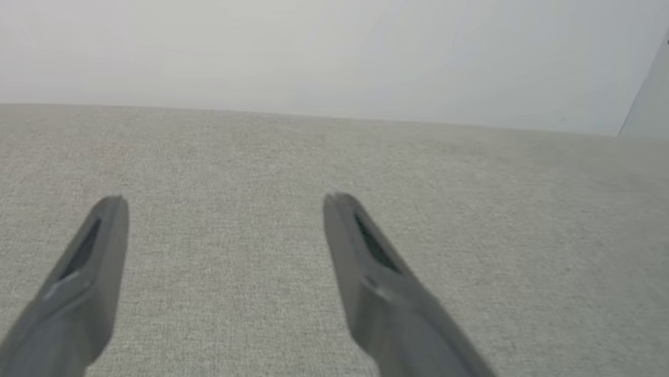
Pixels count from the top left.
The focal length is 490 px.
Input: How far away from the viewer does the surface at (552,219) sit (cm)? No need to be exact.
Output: about 41 cm
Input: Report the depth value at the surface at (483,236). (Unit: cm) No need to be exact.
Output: about 38 cm
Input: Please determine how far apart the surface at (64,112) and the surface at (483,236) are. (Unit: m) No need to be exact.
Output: about 0.40 m
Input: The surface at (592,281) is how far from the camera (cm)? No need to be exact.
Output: about 36 cm
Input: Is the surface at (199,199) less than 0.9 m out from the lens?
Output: yes
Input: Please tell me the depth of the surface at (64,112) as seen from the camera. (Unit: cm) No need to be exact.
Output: about 46 cm
